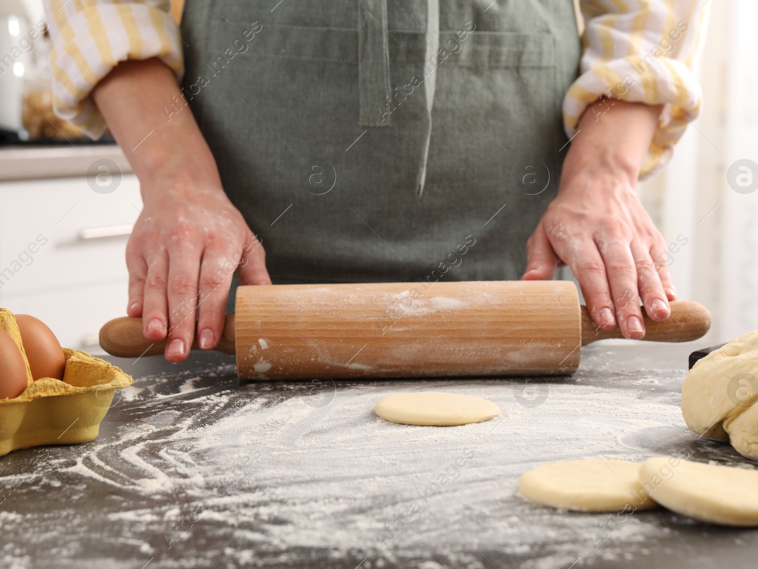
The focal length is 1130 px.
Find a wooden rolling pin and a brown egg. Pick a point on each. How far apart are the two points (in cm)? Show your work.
Wooden rolling pin: pixel (410, 332), depth: about 83.5 cm
Brown egg: pixel (40, 349), depth: about 72.3 cm
Difference in the image plane: about 23.5 cm
Depth difference = 83.5 - 72.3 = 11.2 cm
Distance = sqrt(difference in the image plane^2 + depth difference^2) = sqrt(23.5^2 + 11.2^2) = 26.0 cm
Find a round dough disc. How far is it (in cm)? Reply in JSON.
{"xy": [722, 492], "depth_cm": 61.4}
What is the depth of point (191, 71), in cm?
101.3
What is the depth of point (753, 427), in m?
0.684
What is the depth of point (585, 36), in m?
1.080
